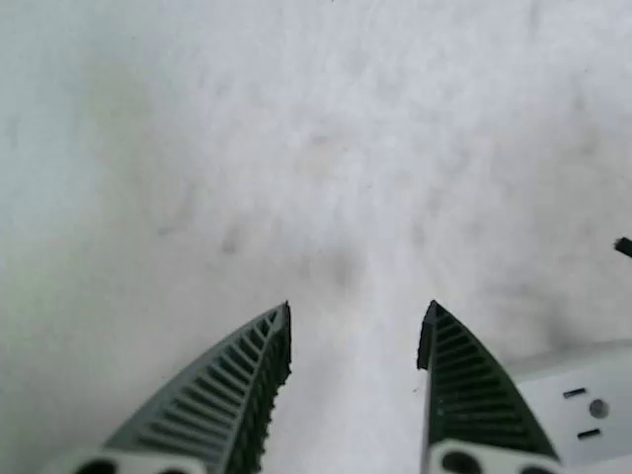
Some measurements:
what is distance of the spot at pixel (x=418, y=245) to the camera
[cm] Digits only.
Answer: 14.5
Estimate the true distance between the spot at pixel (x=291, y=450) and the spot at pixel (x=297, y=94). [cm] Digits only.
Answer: 11.7
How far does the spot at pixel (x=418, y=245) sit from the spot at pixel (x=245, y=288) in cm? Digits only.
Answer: 5.9
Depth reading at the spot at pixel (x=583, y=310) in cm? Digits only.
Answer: 13.9
